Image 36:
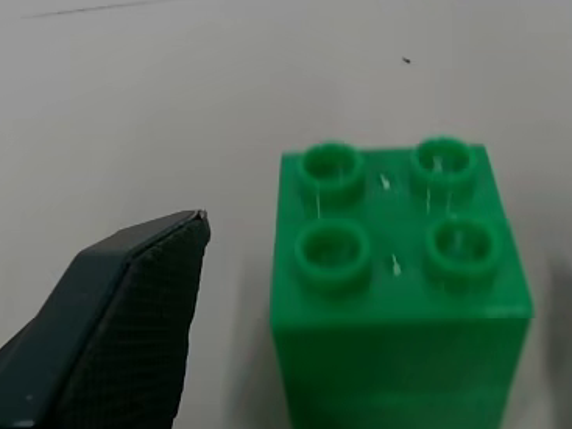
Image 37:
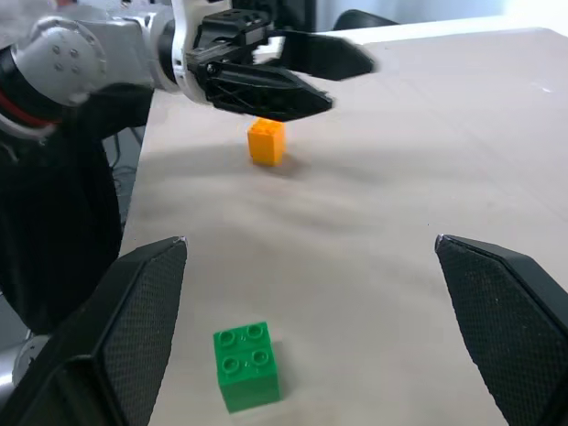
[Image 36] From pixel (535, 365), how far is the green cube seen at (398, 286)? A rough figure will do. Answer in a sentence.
I'd say 4 centimeters.
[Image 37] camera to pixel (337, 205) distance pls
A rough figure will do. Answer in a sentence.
I'd say 33 centimeters.
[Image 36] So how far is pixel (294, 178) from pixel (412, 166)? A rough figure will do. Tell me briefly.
2 centimeters
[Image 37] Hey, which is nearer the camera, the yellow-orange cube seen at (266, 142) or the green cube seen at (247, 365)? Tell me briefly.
The green cube.
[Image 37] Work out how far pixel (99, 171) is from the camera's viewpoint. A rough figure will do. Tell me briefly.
Depth: 83 centimeters.
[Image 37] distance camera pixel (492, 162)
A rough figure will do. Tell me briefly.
Somewhere near 37 centimeters.
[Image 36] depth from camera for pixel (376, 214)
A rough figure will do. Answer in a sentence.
It's roughly 9 centimeters from the lens.
